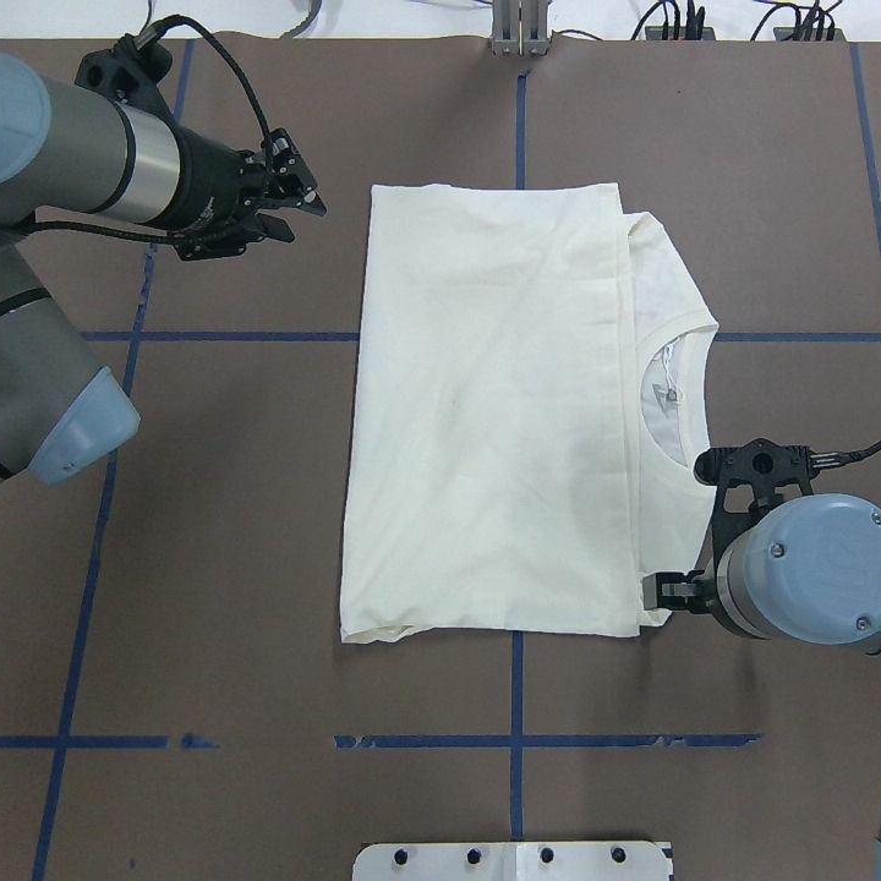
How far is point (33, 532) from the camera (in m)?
0.82
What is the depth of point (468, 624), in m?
0.79
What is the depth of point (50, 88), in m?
0.49
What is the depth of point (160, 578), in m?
0.81
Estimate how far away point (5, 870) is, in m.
0.71
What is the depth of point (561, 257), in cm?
91.0
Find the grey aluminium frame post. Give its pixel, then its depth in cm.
(519, 27), 99.4 cm
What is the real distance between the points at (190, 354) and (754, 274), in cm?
60.4
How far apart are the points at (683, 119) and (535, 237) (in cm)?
25.0
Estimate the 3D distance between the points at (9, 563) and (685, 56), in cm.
91.9
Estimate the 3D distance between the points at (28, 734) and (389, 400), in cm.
43.7
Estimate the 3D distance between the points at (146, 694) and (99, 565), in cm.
13.4
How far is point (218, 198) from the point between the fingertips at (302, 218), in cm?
15.1
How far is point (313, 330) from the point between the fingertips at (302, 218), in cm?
16.2
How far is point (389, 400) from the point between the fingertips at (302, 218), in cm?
19.4
